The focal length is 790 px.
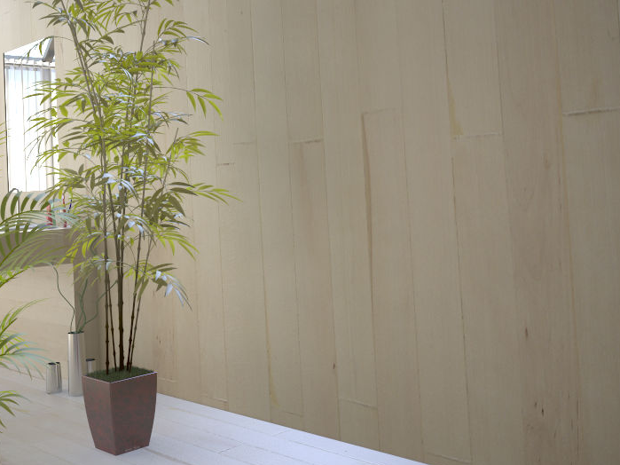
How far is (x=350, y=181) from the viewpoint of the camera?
2.80 metres

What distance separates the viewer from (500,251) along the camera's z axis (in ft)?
7.91

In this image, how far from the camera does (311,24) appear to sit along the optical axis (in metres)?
2.87

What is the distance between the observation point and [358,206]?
9.13 feet

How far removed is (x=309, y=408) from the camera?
3.03 metres

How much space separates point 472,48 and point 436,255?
2.18 ft

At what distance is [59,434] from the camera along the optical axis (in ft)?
10.3

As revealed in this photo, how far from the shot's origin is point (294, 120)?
297 centimetres

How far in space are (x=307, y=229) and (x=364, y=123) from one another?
0.48 meters

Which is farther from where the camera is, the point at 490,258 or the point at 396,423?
the point at 396,423

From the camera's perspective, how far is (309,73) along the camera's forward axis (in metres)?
2.90

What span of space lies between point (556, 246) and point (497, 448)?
0.66 m

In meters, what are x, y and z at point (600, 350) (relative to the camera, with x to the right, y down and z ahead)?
(0.79, 0.32, 2.23)

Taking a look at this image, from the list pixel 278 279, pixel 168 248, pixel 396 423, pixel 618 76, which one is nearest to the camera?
pixel 618 76

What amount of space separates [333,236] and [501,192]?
709 mm

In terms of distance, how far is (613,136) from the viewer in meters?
2.14

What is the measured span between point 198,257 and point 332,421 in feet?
3.10

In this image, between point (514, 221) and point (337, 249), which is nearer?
point (514, 221)

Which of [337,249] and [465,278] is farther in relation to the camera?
[337,249]

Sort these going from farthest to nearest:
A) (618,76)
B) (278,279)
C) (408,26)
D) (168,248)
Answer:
(168,248), (278,279), (408,26), (618,76)

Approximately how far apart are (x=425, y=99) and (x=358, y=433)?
1.20m

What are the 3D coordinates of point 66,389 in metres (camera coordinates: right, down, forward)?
(-1.18, 0.76, 3.87)

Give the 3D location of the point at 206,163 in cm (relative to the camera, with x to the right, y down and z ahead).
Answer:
(-45, -30, 336)
